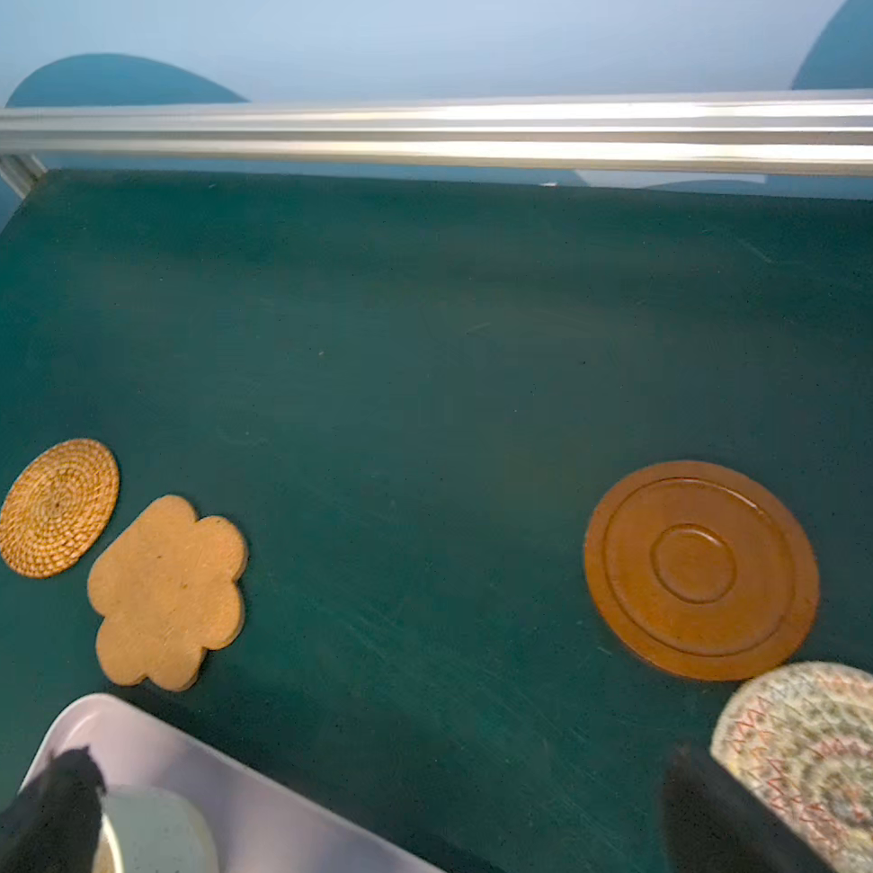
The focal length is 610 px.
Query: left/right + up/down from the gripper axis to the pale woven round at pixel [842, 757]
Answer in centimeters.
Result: 21.6 centimeters to the right, 15.6 centimeters down.
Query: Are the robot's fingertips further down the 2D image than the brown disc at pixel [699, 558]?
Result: Yes.
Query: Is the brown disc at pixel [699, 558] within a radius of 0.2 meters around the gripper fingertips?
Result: No.
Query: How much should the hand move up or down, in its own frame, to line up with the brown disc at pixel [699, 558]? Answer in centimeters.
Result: 11.5 centimeters down.
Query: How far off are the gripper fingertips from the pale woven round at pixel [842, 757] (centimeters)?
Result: 29.0 centimeters.
